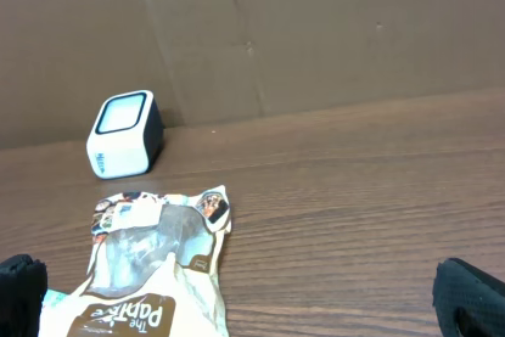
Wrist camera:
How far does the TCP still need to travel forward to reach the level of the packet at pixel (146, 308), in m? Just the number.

0.135

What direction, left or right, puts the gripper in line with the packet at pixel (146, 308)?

left

